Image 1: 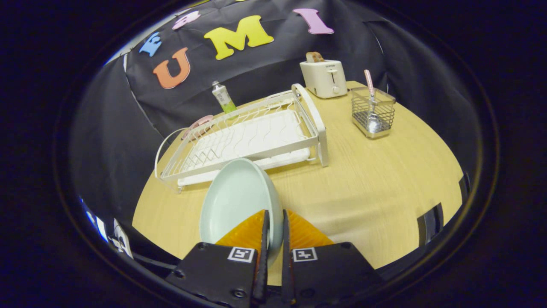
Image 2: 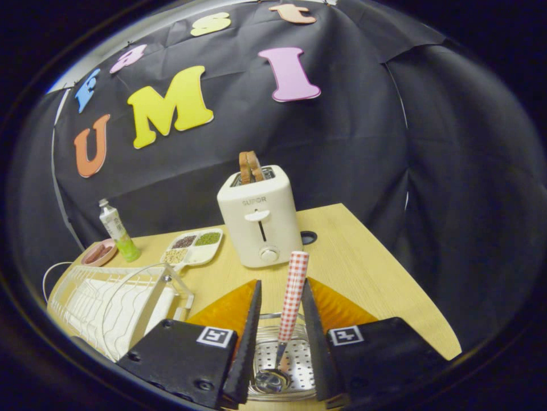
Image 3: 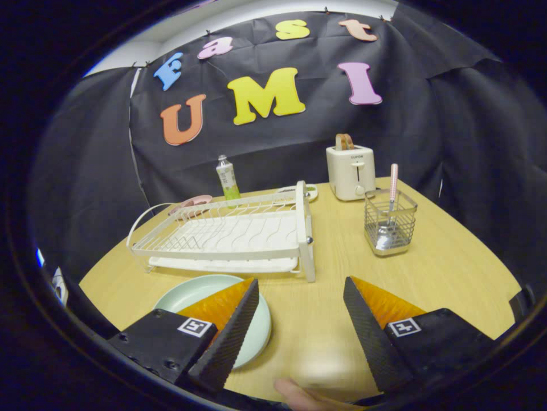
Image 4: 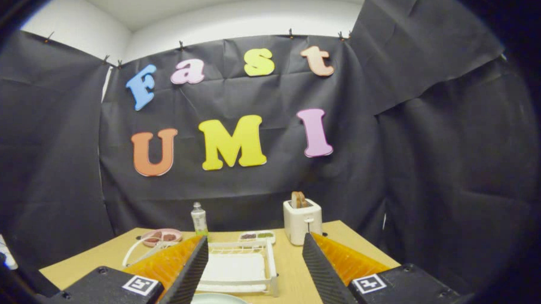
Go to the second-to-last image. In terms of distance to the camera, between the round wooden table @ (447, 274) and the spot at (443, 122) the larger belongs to the spot at (443, 122).
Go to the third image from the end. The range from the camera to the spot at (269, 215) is 254 mm.
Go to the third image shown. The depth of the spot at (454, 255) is 182 mm.
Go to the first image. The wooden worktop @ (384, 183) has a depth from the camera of 176 mm.
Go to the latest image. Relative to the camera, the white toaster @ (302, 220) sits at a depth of 630 mm.
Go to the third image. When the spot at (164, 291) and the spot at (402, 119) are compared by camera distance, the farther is the spot at (402, 119).
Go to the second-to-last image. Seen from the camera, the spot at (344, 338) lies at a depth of 142 mm.
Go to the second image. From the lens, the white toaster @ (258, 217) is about 251 mm away.
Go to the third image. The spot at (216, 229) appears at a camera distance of 482 mm.
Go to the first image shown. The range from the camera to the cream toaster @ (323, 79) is 376 mm.
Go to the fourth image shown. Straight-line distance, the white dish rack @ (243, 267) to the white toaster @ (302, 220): 279 mm.
